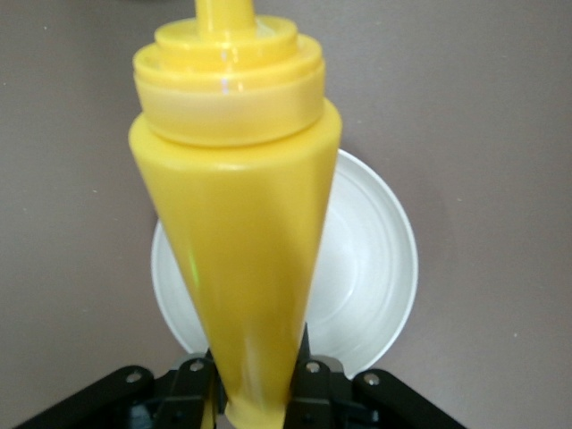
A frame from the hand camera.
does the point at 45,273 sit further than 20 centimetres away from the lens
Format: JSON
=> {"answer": true}
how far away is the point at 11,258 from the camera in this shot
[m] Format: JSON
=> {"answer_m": 0.299}
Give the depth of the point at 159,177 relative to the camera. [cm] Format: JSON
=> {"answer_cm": 7.1}
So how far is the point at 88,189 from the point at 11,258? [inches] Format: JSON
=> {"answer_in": 3.8}
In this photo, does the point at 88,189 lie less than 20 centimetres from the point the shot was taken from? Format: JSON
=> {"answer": false}
